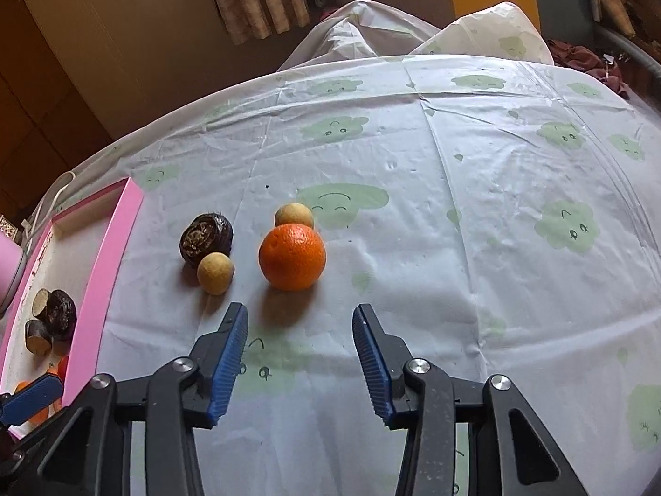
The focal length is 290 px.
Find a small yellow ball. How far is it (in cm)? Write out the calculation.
Pixel: (216, 270)
Endpoints: (199, 264), (231, 282)
Size in the image = sqrt((231 - 199)^2 + (282 - 264)^2) = 37 px
Real size: about 2.4 cm
Depth = focal length * real size / size in the image = 290 * 2.4 / 37 = 18.8 cm
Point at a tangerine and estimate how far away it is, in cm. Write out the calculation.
Pixel: (291, 253)
Endpoints: (258, 257), (326, 257)
Size in the image = 326 - 258 = 68 px
Real size: about 3.8 cm
Depth = focal length * real size / size in the image = 290 * 3.8 / 68 = 16.2 cm
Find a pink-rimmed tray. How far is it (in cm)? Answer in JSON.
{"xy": [79, 253], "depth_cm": 27.6}
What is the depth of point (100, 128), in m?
1.40
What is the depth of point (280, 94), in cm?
34.5
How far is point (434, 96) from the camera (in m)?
0.26
